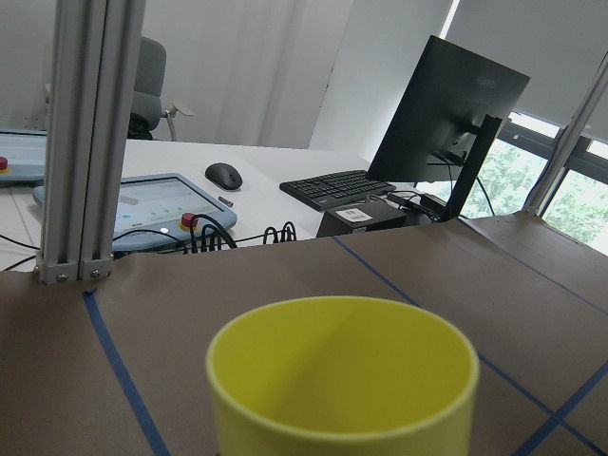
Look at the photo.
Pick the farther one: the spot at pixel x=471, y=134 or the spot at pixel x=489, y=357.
the spot at pixel x=471, y=134
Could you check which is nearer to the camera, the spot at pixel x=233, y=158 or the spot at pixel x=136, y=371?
the spot at pixel x=136, y=371
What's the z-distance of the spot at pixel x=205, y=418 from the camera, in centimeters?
36.1 centimetres
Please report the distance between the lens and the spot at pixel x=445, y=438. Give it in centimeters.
10.2 centimetres
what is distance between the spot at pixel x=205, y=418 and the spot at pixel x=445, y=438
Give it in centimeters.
30.1 centimetres
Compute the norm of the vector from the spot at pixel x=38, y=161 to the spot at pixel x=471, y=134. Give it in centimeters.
97.3 centimetres
